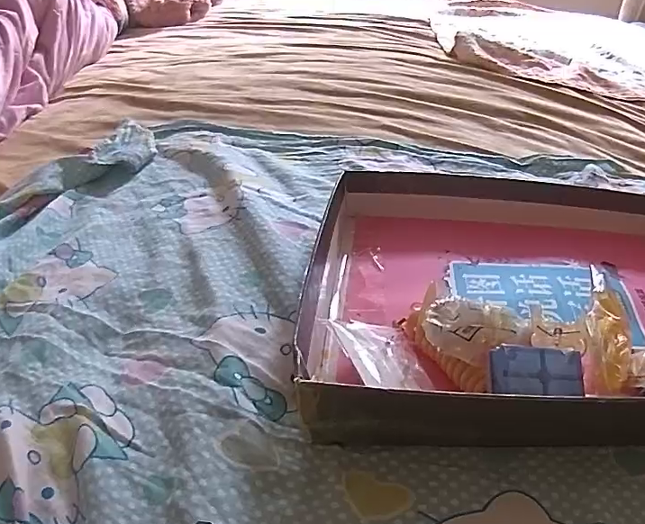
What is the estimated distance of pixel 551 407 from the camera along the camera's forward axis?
0.719ft

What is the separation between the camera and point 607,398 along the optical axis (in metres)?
0.214

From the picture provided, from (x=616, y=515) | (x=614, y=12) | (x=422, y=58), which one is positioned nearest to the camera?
(x=616, y=515)

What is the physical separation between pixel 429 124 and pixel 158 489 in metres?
0.515

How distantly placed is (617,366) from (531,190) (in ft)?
0.636

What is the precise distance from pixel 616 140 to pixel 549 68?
29.7cm

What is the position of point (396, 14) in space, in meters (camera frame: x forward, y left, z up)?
(1.304, -0.152, 0.632)

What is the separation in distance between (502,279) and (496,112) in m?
0.383

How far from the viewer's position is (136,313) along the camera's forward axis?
354 mm

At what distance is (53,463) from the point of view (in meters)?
0.244

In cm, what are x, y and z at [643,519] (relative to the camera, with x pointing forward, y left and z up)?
(19.7, -14.1, -11.2)

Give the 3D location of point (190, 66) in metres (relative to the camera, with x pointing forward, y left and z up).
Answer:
(0.939, 0.247, 0.354)

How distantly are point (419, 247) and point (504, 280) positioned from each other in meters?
0.068

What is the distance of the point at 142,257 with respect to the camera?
41.1 centimetres

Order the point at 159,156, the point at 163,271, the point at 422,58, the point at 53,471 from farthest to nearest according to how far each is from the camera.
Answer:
the point at 422,58 > the point at 159,156 > the point at 163,271 > the point at 53,471

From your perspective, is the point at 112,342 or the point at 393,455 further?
the point at 112,342

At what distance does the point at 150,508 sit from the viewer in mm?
221

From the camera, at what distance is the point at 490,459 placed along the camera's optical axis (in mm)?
234

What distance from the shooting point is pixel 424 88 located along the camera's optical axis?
0.744 meters

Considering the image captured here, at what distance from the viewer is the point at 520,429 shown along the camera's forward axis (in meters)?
0.231

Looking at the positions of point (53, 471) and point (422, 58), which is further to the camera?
point (422, 58)

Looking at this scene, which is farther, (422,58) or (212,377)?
(422,58)

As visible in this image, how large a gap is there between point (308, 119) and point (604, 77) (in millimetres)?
502
